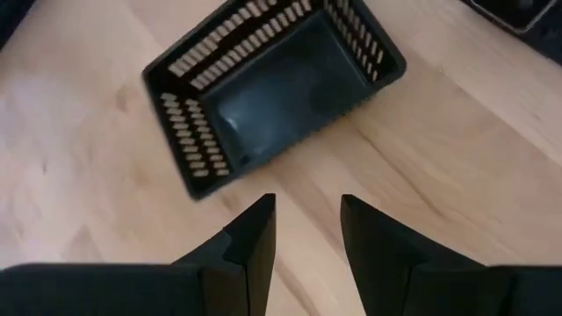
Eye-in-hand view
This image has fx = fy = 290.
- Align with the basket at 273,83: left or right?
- Left.
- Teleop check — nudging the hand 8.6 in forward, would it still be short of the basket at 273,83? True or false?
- False.
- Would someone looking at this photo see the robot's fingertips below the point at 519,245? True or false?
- False.
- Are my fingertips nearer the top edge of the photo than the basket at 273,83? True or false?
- False.
